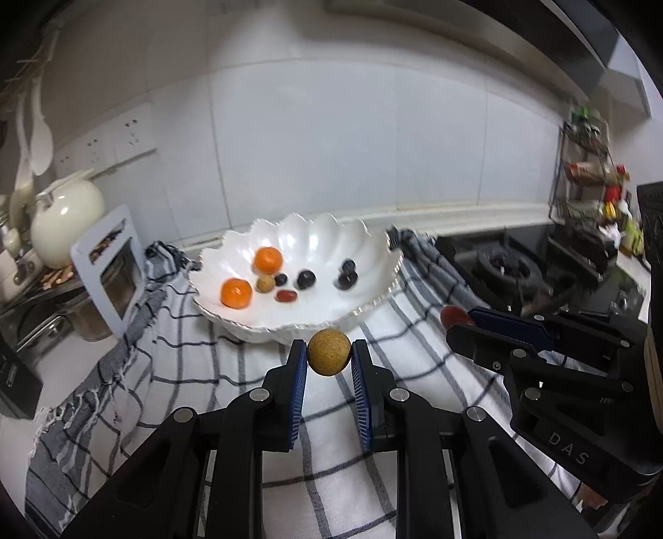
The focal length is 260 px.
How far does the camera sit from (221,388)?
0.781 ft

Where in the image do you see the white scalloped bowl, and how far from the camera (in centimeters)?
[365,309], 23.8 centimeters

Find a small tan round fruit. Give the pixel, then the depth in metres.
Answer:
(328, 351), 0.111 metres

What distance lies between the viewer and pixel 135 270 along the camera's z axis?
373mm

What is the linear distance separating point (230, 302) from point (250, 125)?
28.8cm

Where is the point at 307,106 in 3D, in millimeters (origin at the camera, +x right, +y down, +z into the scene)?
(-35, -295, 355)

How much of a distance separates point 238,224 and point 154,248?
16.7 centimetres

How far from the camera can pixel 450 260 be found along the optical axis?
0.340 m

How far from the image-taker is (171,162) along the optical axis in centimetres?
34.2

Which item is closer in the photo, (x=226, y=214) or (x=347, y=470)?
(x=347, y=470)

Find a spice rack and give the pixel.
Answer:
(593, 199)

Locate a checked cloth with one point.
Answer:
(232, 373)

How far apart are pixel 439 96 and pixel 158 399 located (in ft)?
2.246

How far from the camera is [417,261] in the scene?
1.321ft

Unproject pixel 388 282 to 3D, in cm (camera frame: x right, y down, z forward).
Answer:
(7.3, 0.2, 30.3)

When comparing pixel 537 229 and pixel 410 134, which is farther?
pixel 537 229

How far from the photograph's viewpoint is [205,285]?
31.0 cm

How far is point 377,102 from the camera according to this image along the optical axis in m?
0.375

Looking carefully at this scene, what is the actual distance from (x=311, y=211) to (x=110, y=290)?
0.384 m

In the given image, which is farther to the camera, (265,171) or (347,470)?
(265,171)

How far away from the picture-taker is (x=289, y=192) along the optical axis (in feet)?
1.439
